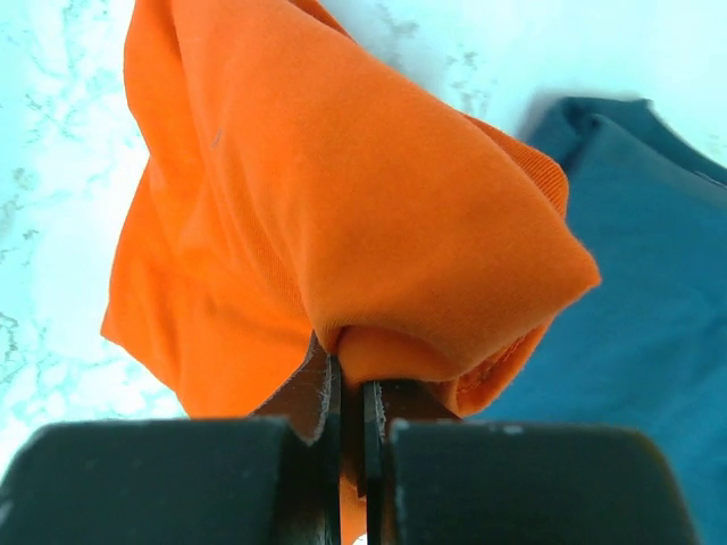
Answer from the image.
Please tell me the depth of pixel (21, 335) as seen from the camera. A rough figure will do.
26 centimeters
Say whether pixel (153, 209) is located less than 11 centimeters from the camera that shot this. (Y/N)
N
Find the distance between pixel (684, 451) and the camera. A rough figure will do.
30 centimeters
I'm trying to figure out if pixel (700, 117) or pixel (433, 374) is closer to the camera. Which?
pixel (433, 374)
